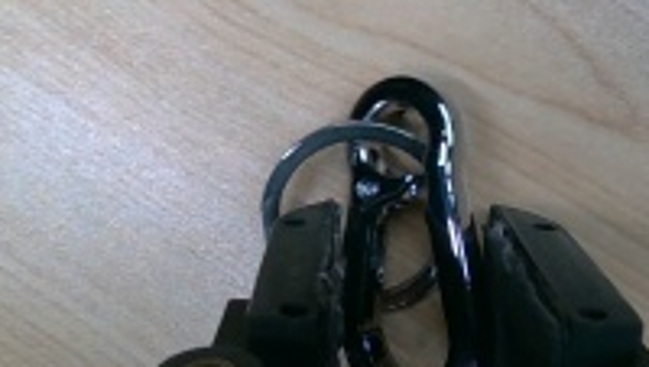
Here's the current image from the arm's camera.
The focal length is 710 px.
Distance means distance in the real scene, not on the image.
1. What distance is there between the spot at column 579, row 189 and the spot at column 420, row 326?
31 millimetres
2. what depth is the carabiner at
98 millimetres
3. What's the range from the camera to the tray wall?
I can't find the tray wall in this picture.
